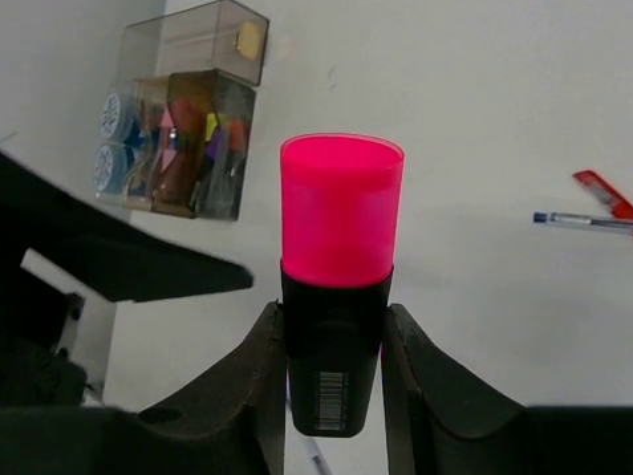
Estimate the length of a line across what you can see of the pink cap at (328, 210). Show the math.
True size ≈ 2.5 cm
Edges: (283, 210), (397, 210)
Apparent size = 397 - 283 = 114 px
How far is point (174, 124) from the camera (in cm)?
61.4
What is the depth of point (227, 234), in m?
0.611
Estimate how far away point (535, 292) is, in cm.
38.0
